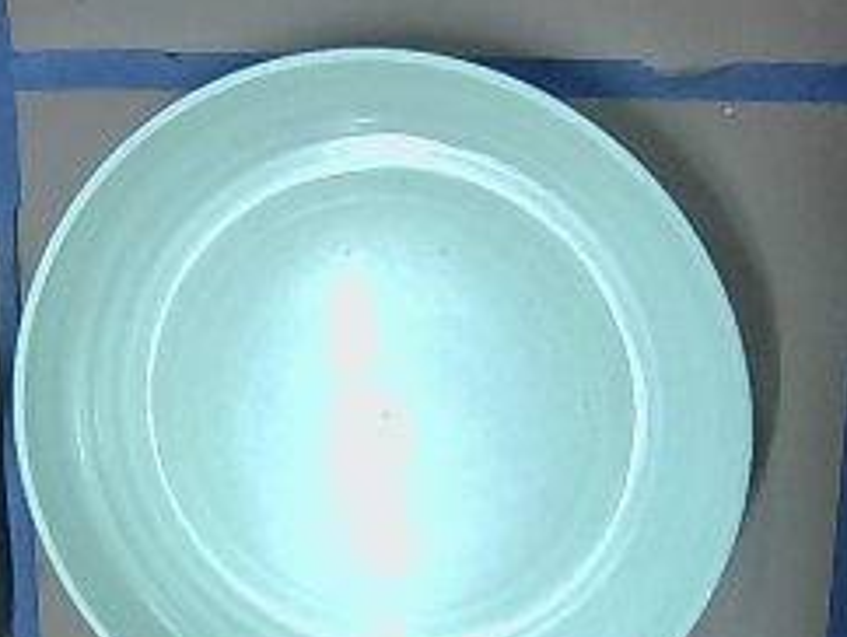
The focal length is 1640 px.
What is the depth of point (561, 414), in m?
0.44
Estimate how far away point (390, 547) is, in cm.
45.7
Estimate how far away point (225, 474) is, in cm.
45.9
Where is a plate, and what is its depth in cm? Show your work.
Pixel: (386, 428)
Endpoints: (15, 414), (750, 414)
Apparent size = 750 - 15 = 735 px
Actual size ≈ 19.7 cm
Distance = focal length * actual size / apparent size = 1640 * 19.7 / 735 = 44.0 cm
